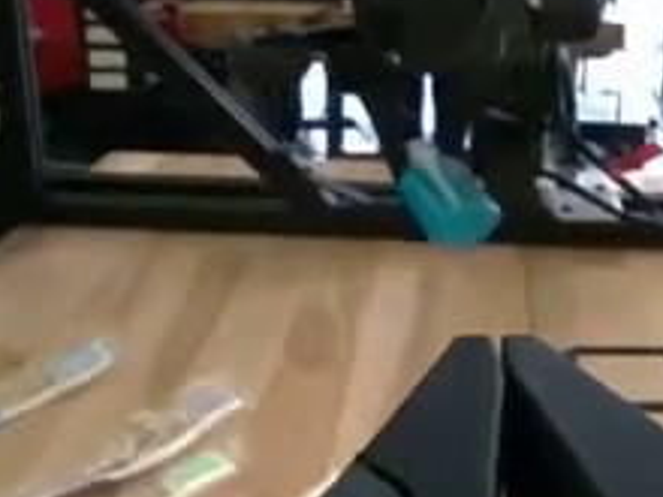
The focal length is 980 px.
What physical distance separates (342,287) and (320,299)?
0.02 meters

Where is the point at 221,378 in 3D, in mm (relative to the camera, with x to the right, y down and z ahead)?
(-56, 68, 525)

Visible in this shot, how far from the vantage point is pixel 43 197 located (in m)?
0.74

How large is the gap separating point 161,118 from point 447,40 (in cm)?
144.3

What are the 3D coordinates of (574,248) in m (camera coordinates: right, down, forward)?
(0.171, 0.000, 0.673)

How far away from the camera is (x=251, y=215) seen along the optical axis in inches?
28.18

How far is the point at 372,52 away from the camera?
470mm

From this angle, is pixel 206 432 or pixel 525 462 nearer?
pixel 525 462

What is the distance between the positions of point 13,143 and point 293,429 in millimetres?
355

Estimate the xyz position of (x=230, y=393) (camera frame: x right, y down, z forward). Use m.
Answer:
(-0.050, 0.073, 0.507)

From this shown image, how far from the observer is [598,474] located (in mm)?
71

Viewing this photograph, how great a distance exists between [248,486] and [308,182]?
305mm

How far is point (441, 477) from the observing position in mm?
72

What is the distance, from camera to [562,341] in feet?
1.80

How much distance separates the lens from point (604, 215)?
682 mm

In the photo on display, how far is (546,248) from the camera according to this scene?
67.5 centimetres

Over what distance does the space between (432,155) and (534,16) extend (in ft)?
0.30

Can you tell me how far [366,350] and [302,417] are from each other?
0.07m

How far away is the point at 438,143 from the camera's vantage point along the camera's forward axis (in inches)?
20.66
